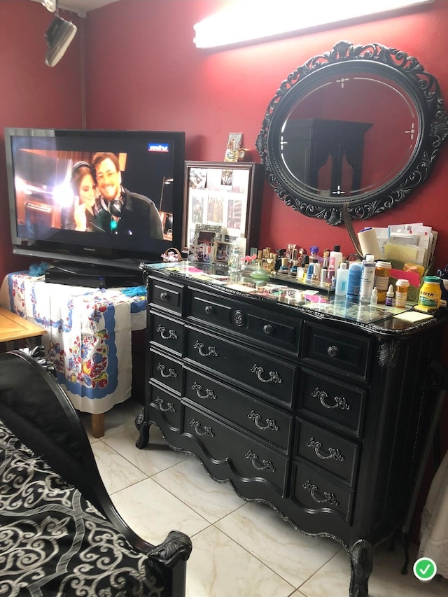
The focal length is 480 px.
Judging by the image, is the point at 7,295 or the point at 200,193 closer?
the point at 200,193

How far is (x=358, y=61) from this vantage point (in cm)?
193

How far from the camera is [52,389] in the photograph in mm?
1413

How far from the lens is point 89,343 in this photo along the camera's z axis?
8.41ft

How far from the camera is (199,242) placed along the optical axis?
249 centimetres

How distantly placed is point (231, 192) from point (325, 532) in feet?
5.14

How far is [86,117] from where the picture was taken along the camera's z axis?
3492mm

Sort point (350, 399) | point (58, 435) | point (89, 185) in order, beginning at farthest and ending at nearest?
point (89, 185), point (350, 399), point (58, 435)

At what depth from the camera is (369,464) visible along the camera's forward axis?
1.61 meters

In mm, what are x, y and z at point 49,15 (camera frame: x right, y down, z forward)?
(-1146, -1860, 3162)

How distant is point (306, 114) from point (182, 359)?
48.8 inches

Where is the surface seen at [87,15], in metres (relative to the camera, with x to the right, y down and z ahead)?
(-0.94, -1.95, 3.31)

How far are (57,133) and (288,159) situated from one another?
5.08ft

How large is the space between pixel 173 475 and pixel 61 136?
2.09m

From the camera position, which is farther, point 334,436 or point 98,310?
point 98,310

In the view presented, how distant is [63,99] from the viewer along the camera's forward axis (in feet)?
11.0

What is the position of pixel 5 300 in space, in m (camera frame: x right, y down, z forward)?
(-1.44, 0.01, 3.18)

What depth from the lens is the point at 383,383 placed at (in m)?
1.54

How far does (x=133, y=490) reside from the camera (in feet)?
7.41

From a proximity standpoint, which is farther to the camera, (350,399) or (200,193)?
(200,193)

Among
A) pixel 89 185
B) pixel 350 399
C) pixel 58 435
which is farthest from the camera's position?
pixel 89 185

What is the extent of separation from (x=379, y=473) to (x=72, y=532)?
1.05m

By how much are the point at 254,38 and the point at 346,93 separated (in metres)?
0.61
